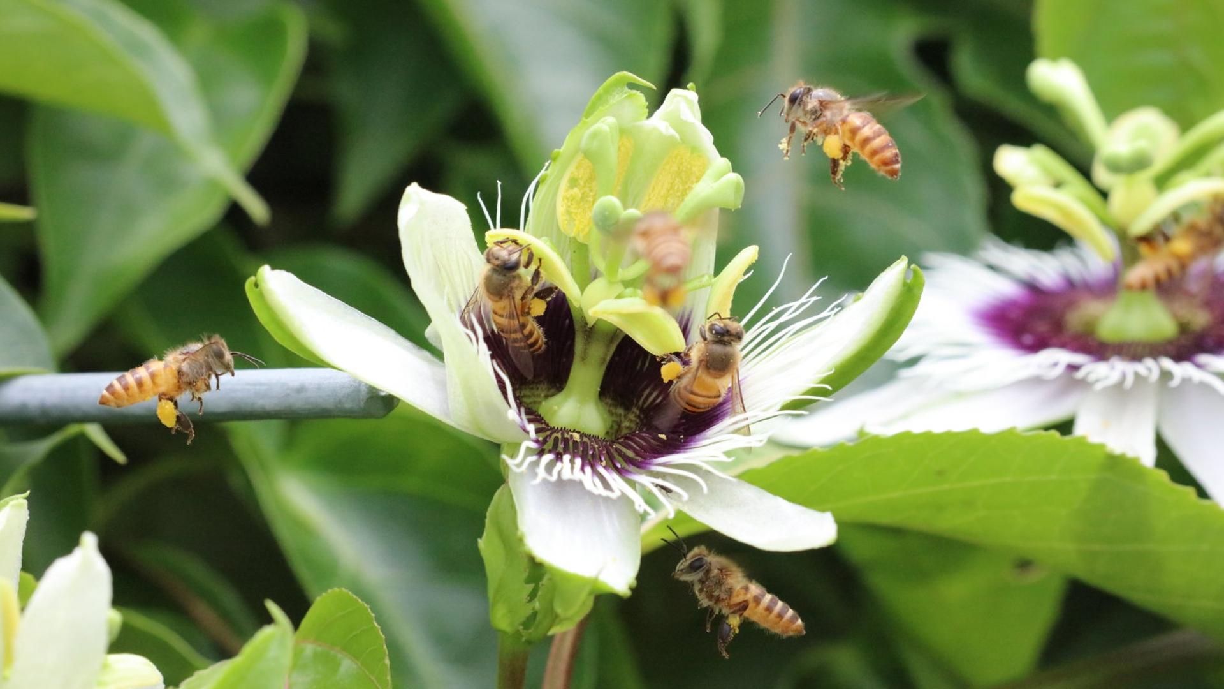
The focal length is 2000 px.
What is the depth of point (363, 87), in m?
0.314
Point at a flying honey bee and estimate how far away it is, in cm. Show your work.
Pixel: (842, 127)
Edges: (769, 102), (900, 151)
Span in pixels = √((900 - 769)² + (151 - 102)²) = 140 px
Physical span ≈ 1.6 cm
Distance from the camera = focal length · physical span / span in pixels = 2000 · 1.6 / 140 = 22.9 cm
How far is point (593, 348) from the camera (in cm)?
19.6
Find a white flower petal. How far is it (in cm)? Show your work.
Pixel: (445, 299)
Edges: (416, 184), (489, 439)
Span in pixels = √((489 - 416)² + (439 - 184)²) = 265 px
Physical span ≈ 2.4 cm
Distance from the camera = focal length · physical span / span in pixels = 2000 · 2.4 / 265 = 18.1 cm
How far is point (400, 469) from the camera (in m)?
0.258
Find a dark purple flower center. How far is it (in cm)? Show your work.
Pixel: (618, 393)
Edges: (481, 332), (692, 443)
Span in pixels = √((692 - 481)² + (443 - 332)²) = 238 px
Physical span ≈ 2.4 cm
Distance from the camera = focal length · physical span / span in pixels = 2000 · 2.4 / 238 = 20.2 cm
